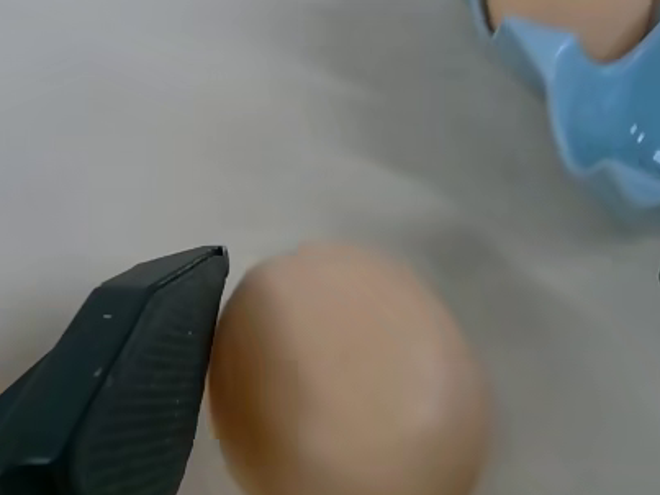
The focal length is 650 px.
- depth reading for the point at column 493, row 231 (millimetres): 144
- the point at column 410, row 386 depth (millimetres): 83
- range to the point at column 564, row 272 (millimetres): 135
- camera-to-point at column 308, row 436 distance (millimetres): 81
